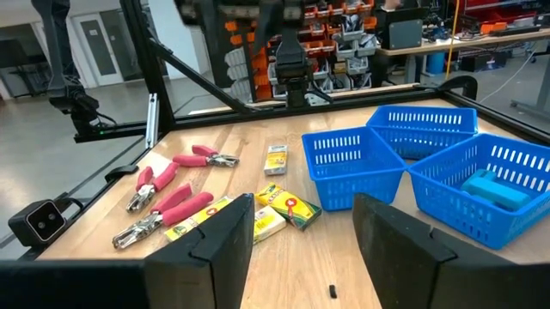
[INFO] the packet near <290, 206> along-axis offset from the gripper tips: 209 mm.
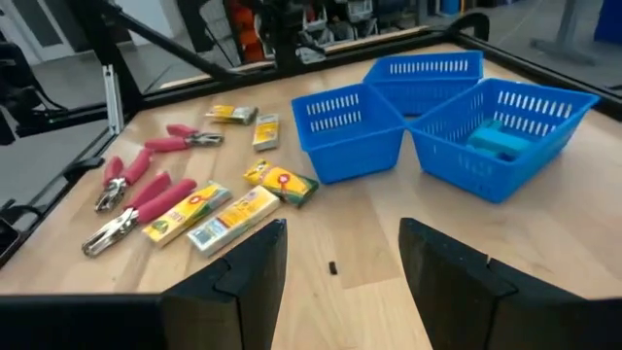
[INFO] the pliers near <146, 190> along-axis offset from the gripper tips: 274 mm.
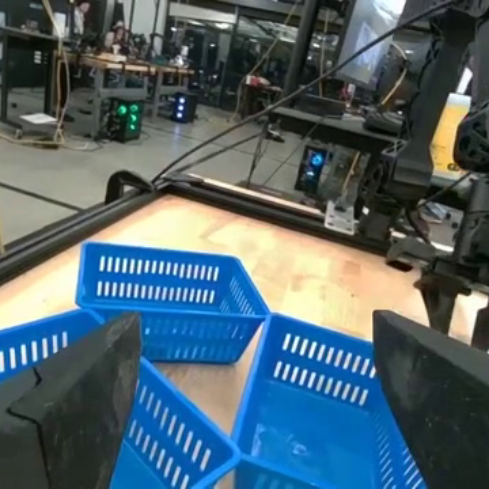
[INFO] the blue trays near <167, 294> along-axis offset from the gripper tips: 308 mm.
